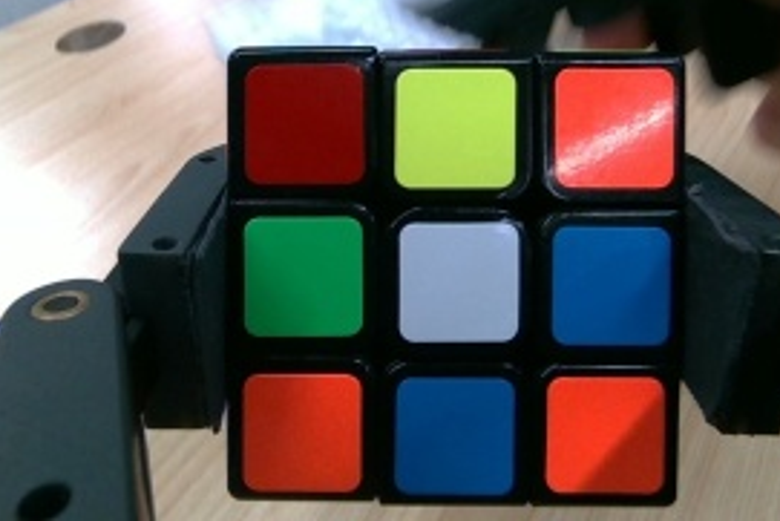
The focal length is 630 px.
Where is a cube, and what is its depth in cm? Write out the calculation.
Location: (456, 274)
Endpoints: (227, 271), (679, 281)
Size in pixels = sqrt((679 - 227)**2 + (281 - 271)**2) = 452 px
Actual size ~ 5.9 cm
Distance = focal length * actual size / size in pixels = 630 * 5.9 / 452 = 8.2 cm
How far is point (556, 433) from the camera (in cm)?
8.1
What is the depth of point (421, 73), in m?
0.08
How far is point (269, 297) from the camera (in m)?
0.08
